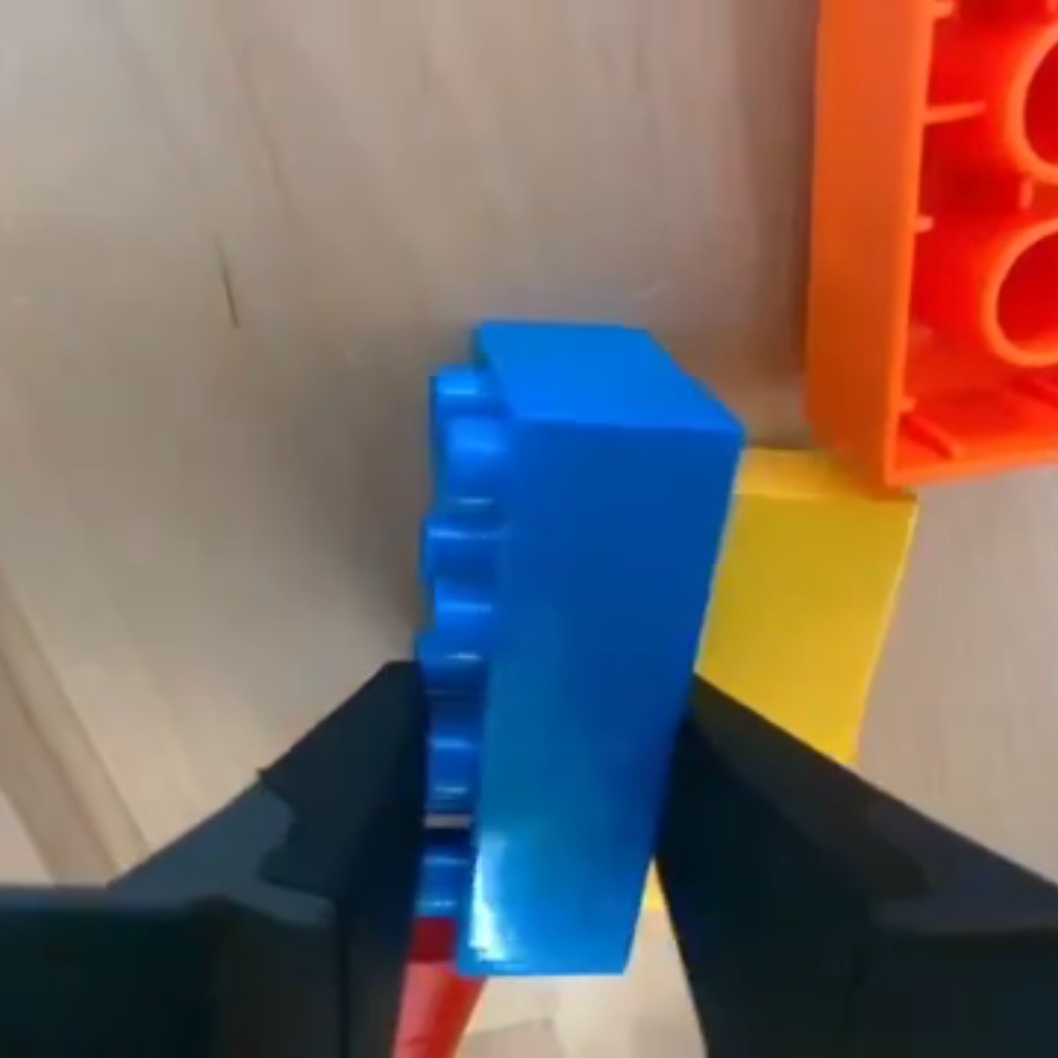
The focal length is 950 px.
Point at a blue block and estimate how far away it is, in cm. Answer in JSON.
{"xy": [589, 442], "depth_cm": 7.9}
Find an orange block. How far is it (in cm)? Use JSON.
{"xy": [1053, 130], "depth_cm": 8.5}
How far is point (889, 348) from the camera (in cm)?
8.8
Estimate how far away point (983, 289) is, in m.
0.085
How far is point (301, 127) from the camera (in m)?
0.096
